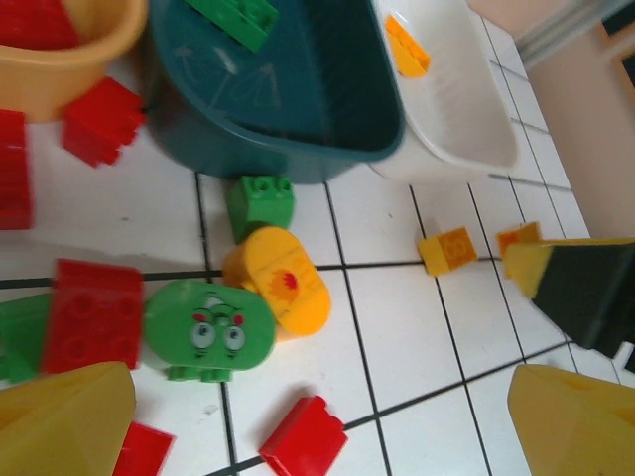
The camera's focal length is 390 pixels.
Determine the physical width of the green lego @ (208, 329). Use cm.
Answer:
6.0 centimeters
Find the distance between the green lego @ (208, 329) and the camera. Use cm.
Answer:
17.7 centimeters
